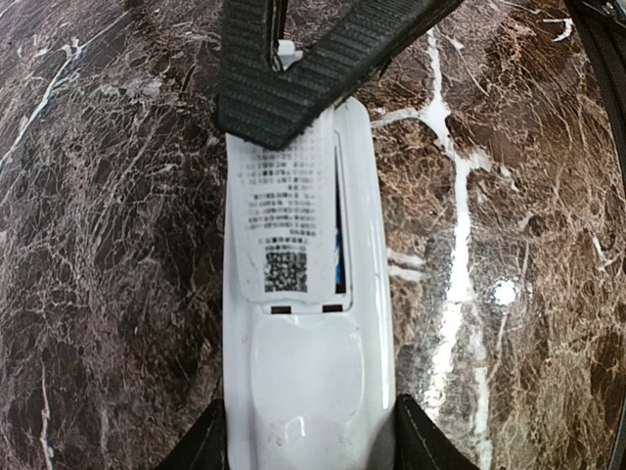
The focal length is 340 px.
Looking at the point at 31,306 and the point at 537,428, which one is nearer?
the point at 537,428

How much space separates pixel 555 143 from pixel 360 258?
11.8cm

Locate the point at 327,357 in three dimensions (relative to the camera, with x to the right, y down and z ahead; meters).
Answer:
(0.006, 0.032, 0.084)

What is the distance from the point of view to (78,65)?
156mm

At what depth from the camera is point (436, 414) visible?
94 mm

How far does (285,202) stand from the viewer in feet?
0.232

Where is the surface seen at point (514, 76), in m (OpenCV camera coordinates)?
(0.109, -0.083, 0.137)

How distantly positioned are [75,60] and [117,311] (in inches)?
6.58

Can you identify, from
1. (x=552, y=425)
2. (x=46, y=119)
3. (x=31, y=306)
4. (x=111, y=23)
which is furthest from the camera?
(x=111, y=23)

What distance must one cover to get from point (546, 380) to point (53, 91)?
286 mm

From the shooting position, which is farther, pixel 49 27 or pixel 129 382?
pixel 49 27

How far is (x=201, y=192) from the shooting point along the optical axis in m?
0.122

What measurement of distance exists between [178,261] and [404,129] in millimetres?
101

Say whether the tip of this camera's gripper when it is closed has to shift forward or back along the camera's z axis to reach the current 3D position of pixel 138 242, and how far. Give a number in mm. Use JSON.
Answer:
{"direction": "forward", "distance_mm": 25}

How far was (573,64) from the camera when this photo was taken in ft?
0.467

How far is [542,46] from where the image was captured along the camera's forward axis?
146 mm

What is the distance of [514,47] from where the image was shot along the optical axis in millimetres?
145

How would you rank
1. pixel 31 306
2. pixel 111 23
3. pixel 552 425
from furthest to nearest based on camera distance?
1. pixel 111 23
2. pixel 31 306
3. pixel 552 425

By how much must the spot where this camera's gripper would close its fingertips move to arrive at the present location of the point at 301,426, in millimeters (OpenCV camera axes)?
(-3, -5, -14)

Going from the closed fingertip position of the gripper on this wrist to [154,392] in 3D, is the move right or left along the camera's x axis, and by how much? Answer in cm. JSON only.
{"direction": "left", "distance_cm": 5.5}

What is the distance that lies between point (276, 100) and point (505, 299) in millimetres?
101

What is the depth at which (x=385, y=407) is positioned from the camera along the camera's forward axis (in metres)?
0.082

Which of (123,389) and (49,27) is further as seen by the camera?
(49,27)

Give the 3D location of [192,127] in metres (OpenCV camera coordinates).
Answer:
(-0.048, -0.046, 0.132)

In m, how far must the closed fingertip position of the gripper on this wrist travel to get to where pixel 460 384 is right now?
0.050

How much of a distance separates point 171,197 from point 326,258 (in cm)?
7.7

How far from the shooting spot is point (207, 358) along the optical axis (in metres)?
0.103
